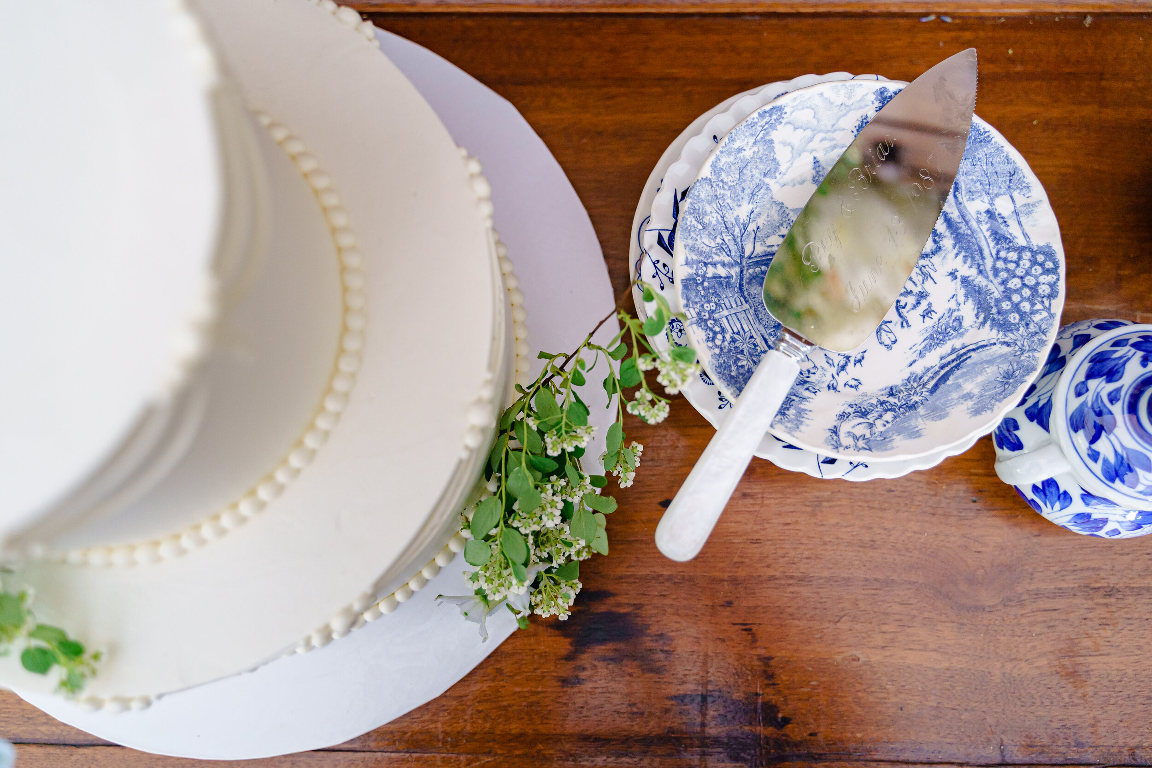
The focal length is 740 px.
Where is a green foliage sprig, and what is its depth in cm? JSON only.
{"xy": [553, 470], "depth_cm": 31.9}
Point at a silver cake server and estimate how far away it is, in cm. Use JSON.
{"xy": [839, 270], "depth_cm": 36.7}
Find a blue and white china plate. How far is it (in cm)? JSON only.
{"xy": [664, 284], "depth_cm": 37.7}
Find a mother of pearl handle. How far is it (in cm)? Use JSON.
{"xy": [725, 458], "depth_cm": 31.9}
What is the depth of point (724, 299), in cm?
37.6
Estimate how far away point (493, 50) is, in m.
0.427
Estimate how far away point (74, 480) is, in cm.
18.5
